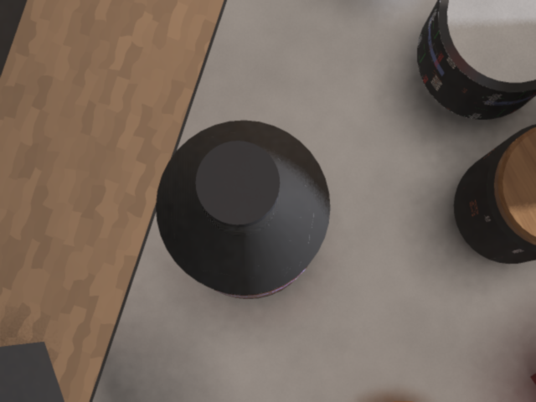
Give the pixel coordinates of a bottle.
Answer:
[243,208]

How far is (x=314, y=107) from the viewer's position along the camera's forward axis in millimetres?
820

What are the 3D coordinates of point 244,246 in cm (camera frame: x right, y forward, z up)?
(-0.9, 58.5, -1.8)

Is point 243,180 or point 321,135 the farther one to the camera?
point 321,135

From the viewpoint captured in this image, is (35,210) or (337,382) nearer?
(337,382)

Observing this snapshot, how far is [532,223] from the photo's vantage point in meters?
0.67

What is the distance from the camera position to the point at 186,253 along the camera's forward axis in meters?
0.61

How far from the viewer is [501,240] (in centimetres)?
71.1

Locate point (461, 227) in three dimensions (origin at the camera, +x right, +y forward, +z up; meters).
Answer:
(0.106, 0.797, -0.015)

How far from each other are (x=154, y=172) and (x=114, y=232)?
0.261ft

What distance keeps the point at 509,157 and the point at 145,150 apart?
0.96 meters

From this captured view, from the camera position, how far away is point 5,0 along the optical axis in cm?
151.0

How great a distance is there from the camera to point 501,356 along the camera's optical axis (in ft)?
2.65

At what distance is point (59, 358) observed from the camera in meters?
1.57

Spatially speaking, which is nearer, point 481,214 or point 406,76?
point 481,214

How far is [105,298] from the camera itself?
158.0cm

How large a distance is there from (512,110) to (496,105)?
3.6 centimetres

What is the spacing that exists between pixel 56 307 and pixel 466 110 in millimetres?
871
